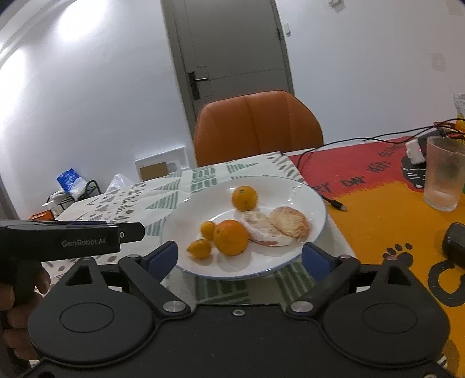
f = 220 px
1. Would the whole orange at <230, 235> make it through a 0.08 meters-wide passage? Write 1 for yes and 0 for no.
1
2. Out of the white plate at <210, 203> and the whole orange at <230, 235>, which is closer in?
the whole orange
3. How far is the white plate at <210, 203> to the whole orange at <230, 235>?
about 10.9 centimeters
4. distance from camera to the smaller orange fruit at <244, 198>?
about 31.7 centimeters
